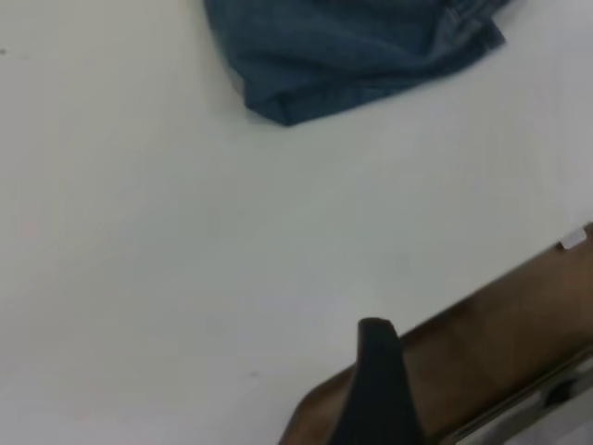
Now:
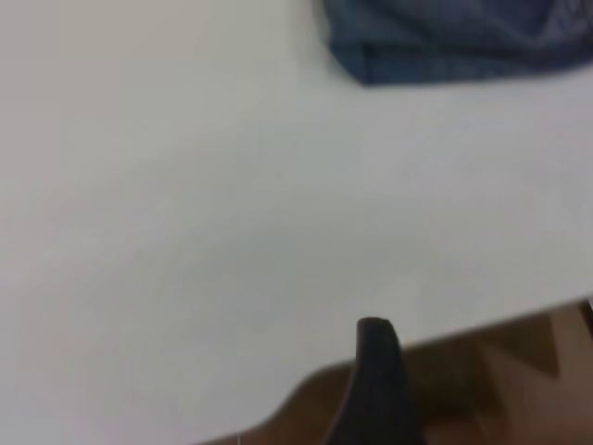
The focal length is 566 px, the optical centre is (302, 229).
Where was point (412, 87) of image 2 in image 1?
[328, 119]
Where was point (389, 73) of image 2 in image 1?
[305, 112]
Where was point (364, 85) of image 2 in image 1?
[285, 126]
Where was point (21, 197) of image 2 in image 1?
out of view
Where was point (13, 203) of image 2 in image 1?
out of view
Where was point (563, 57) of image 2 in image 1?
[456, 62]
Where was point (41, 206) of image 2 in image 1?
out of view
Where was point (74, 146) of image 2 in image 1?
out of view
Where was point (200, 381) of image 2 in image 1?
out of view
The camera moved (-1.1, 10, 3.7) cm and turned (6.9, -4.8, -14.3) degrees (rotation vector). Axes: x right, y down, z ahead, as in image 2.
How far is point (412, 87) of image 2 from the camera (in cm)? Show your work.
Same point in image 1: (328, 119)
Lens distortion: small
With the camera's turn undone = (328, 119) rotated by (-6.9, 4.8, 14.3) degrees = (393, 203)
Shift in y = 203 - 87 = 116 px
Pixels from centre = 203 - 229 = -26 px
Depth = (focal length * move down - pixels from centre * move ahead) / shift = (566 * 10 - (-26) * 3.7) / 116 = (5660 - (-96.2)) / 116 = 5756.2 / 116 = 49.6 cm
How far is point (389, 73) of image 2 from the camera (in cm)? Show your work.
Same point in image 1: (305, 112)
Lens distortion: small
With the camera's turn undone = (305, 112) rotated by (-6.9, 4.8, 14.3) degrees = (372, 191)
Shift in y = 191 - 73 = 118 px
Pixels from centre = 191 - 229 = -38 px
Depth = (focal length * move down - pixels from centre * move ahead) / shift = (566 * 10 - (-38) * 3.7) / 118 = (5660 - (-140.6)) / 118 = 5800.6 / 118 = 49.2 cm
